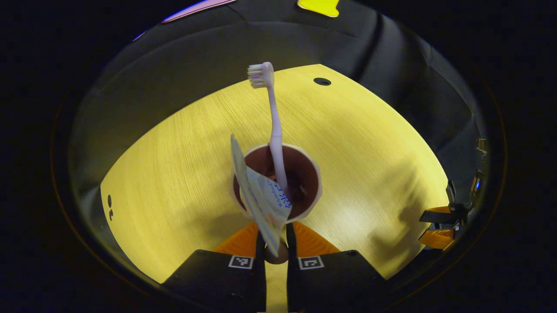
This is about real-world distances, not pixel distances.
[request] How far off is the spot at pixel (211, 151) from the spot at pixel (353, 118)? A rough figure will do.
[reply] 33 cm
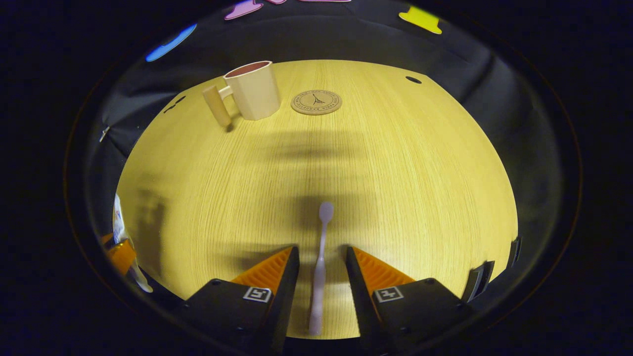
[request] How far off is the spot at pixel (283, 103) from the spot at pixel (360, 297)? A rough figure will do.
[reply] 33 cm
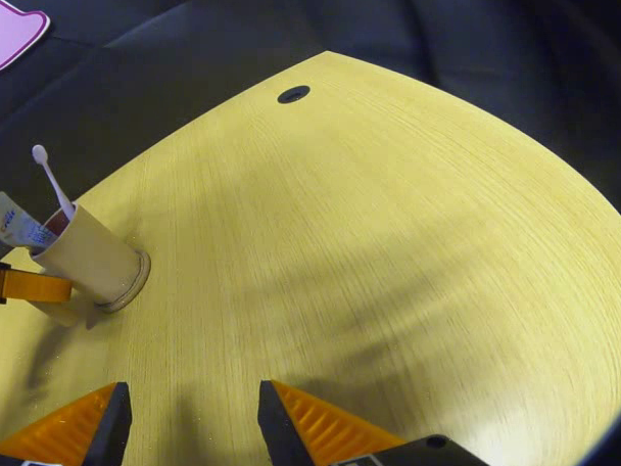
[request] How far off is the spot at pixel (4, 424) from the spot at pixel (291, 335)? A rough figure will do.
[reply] 38 cm
